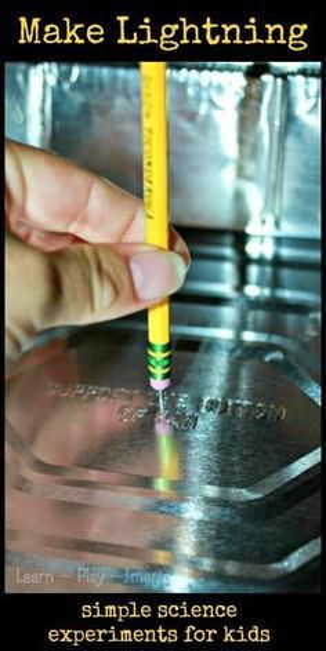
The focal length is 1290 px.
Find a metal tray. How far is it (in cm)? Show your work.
Position in the image: (169, 465)
Edges: (8, 495), (318, 424)
Apparent span = √((318 − 8)² + (495 − 424)²) = 318 px
True span ≈ 10.4 cm
Depth = focal length × true span / apparent span = 1290 × 10.4 / 318 = 42.2 cm
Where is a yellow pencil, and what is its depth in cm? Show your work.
Position in the image: (155, 211)
Edges: (152, 62), (160, 402)
Apparent span = √((160 − 152)² + (402 − 62)²) = 340 px
True span ≈ 10.3 cm
Depth = focal length × true span / apparent span = 1290 × 10.3 / 340 = 39.1 cm
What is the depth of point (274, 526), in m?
0.396
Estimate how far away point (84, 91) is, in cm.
56.0
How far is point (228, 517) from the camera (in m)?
0.399
